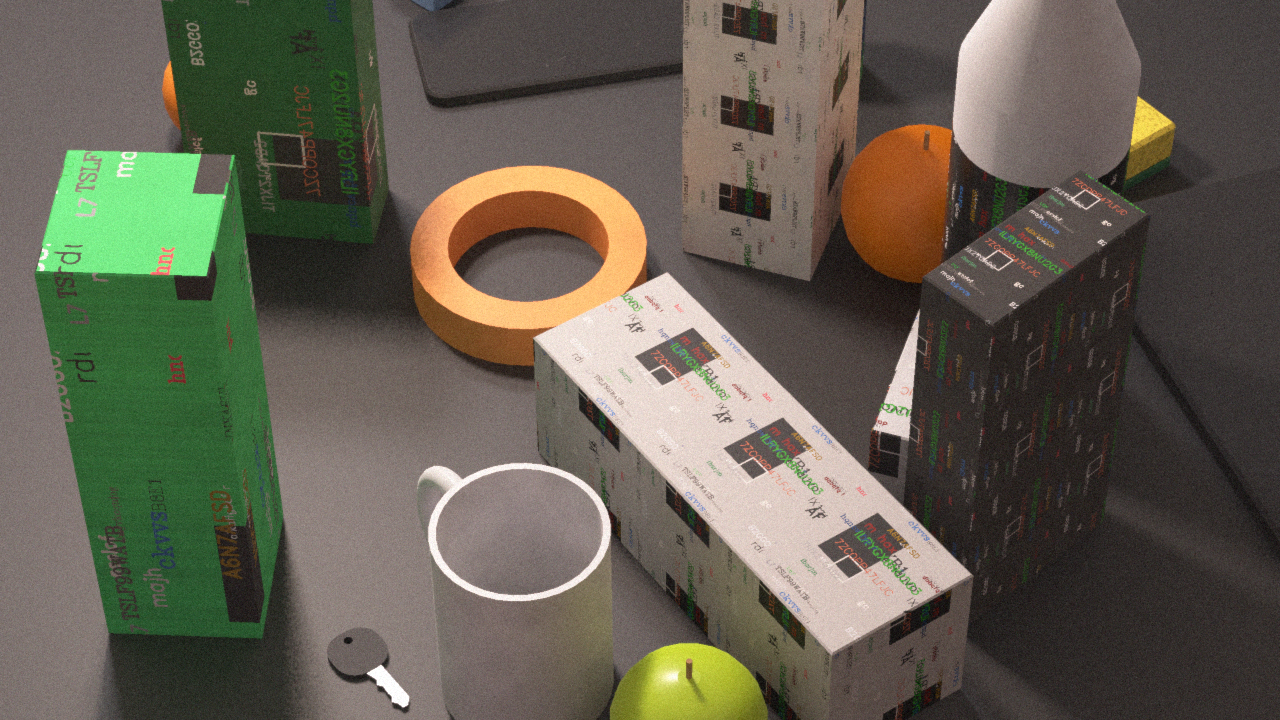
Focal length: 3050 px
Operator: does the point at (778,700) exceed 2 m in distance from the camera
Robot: No.
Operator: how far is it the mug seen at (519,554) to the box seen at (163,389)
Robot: 0.18 m.
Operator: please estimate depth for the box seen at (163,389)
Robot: 1.19 m.
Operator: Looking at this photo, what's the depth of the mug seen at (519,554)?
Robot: 1.28 m.
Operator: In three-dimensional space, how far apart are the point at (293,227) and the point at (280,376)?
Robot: 0.09 m.
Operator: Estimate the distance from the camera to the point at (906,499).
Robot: 1.28 m.
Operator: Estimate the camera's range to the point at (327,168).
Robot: 1.44 m.
